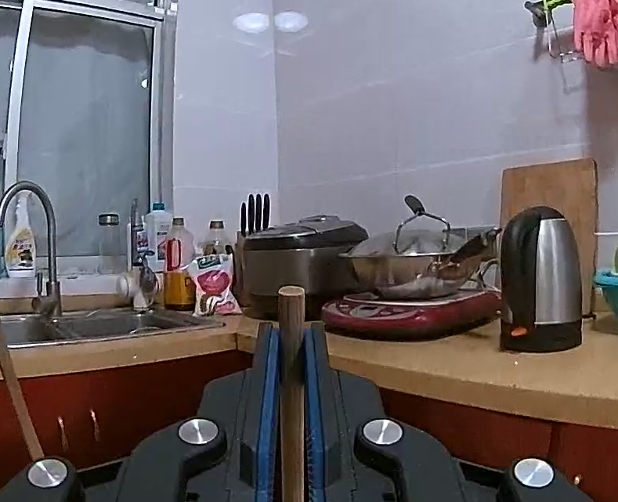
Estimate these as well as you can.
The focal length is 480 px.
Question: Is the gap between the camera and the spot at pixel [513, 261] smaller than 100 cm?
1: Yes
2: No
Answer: 1

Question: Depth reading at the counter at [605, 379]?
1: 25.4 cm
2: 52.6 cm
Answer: 2

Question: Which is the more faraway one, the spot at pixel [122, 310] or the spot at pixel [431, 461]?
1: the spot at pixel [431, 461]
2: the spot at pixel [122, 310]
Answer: 2

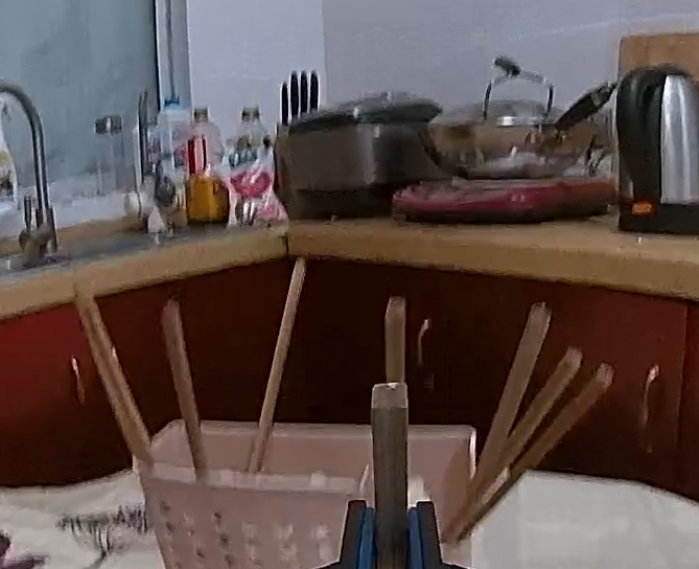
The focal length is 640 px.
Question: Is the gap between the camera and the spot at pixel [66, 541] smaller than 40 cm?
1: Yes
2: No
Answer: 2

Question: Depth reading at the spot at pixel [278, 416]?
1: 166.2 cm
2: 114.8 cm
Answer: 2

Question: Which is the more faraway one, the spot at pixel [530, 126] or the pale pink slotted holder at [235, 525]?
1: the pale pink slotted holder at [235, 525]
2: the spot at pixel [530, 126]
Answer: 2

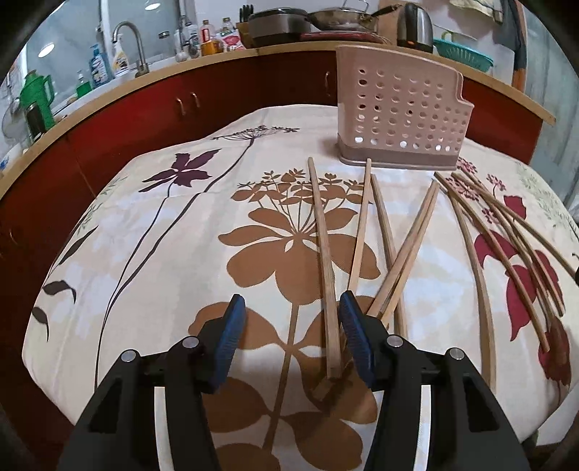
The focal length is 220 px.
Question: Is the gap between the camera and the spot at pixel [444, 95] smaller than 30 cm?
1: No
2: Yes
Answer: 2

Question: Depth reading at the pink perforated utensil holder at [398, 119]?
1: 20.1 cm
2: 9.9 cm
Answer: 1

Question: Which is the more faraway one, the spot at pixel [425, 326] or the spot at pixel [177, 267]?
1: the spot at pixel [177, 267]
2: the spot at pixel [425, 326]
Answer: 1

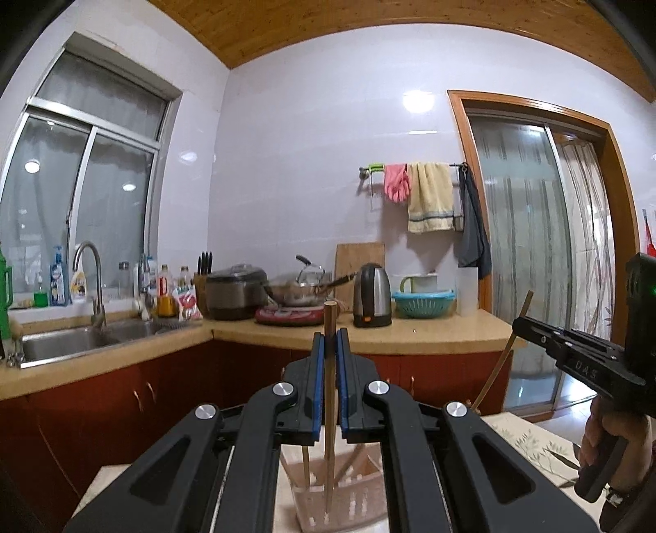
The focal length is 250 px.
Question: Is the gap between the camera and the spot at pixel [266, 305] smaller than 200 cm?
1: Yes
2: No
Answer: 1

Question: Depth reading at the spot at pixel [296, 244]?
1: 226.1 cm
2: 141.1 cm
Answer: 2

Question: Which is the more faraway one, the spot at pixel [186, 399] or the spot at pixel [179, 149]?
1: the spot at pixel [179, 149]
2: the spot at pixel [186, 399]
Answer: 1

